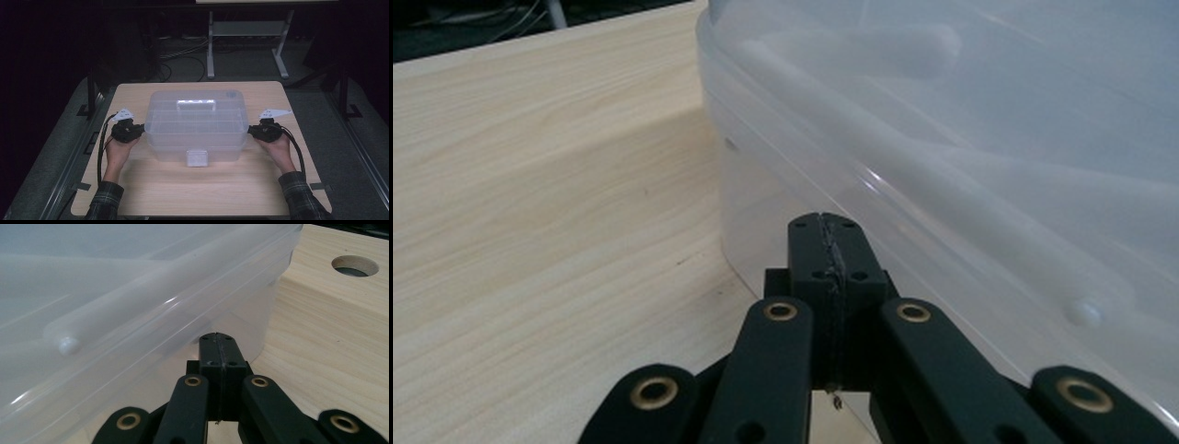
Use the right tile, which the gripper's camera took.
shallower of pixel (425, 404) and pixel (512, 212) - Pixel (425, 404).
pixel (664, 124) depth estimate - 26.7 cm.
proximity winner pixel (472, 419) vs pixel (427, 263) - Pixel (472, 419).
